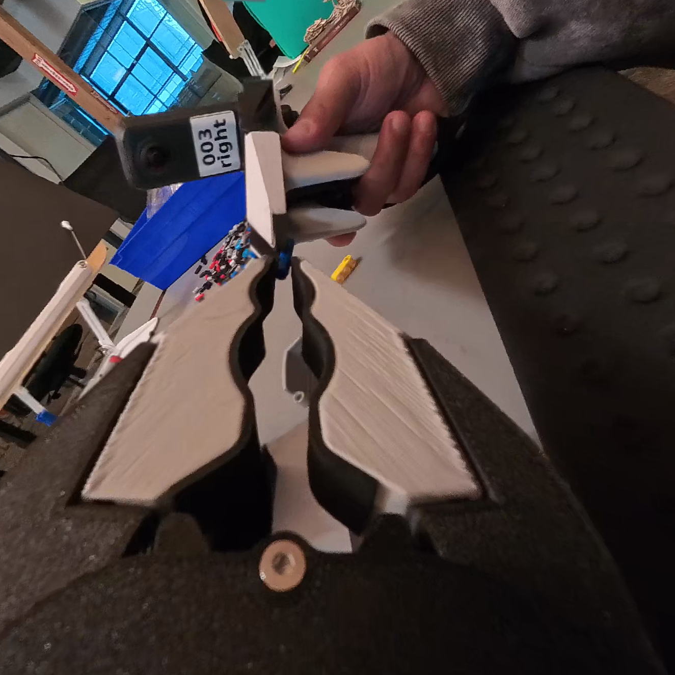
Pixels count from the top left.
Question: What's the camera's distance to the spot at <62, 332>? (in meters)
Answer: Roughly 2.371 meters.

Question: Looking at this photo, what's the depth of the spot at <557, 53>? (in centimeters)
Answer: 22.7 centimeters or so.

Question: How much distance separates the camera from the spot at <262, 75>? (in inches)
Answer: Depth: 63.2 inches.

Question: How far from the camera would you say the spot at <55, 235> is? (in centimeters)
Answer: I'd say 53.3 centimeters.

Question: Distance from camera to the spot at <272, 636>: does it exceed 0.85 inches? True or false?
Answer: true

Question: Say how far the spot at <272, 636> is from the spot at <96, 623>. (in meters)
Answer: About 0.020 meters, straight-line.

